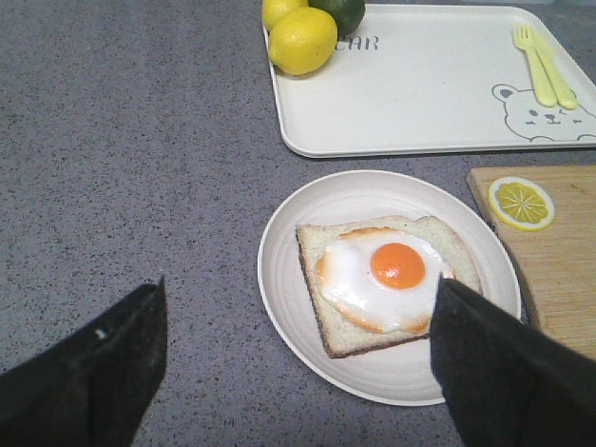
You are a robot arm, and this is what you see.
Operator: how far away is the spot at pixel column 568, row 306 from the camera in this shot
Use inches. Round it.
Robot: I'd estimate 14 in.
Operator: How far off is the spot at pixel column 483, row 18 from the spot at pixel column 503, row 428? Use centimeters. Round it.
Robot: I'd say 67 cm.
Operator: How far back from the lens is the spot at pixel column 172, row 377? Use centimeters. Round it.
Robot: The depth is 32 cm.
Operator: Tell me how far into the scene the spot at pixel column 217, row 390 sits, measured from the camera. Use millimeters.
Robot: That's 319 mm.
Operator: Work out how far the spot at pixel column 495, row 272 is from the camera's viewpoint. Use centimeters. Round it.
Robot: Estimated at 37 cm.
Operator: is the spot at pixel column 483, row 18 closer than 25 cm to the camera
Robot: no
